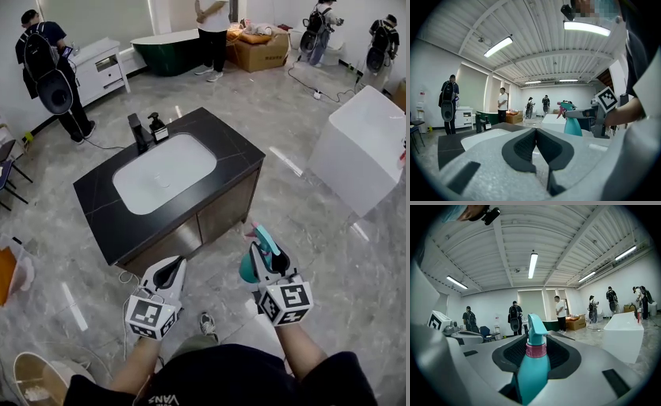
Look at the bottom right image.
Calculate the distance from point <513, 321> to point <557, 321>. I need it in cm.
215

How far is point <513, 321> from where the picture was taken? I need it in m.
2.04

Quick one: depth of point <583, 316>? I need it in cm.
252

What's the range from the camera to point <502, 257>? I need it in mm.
1292

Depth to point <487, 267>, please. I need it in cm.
163

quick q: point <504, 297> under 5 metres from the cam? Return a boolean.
True

